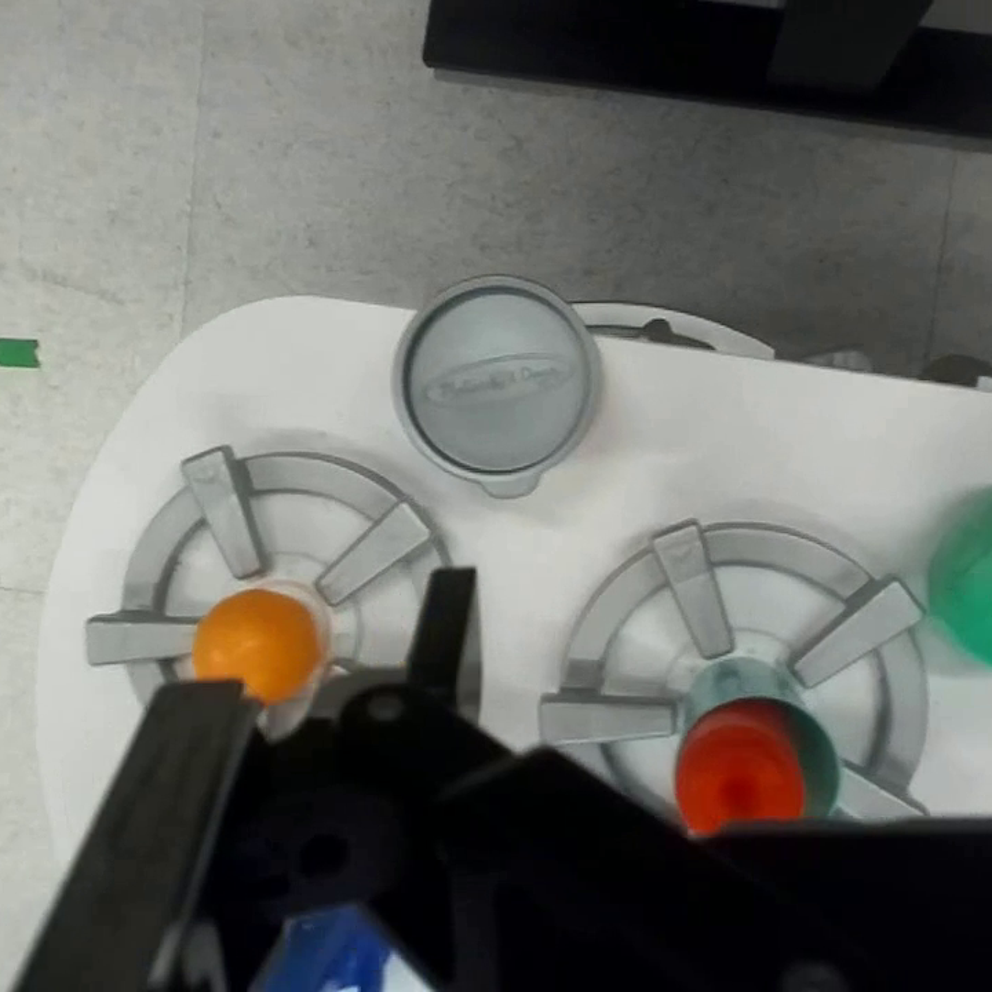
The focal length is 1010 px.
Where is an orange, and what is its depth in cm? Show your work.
Pixel: (255, 645)
Edges: (200, 620), (317, 665)
Apparent span = √((317 − 200)² + (665 − 620)²) = 125 px
Real span ≈ 4.4 cm
Distance from the camera = focal length × real span / apparent span = 1010 × 4.4 / 125 = 35.6 cm
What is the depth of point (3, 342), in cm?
90.3
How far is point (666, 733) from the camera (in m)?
0.358
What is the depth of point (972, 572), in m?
0.325
